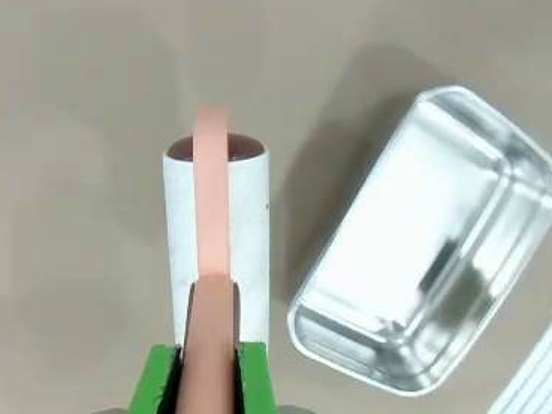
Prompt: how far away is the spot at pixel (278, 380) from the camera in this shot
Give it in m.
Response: 0.395

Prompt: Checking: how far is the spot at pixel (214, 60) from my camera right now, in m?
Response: 0.324

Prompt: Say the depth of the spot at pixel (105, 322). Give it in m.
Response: 0.360

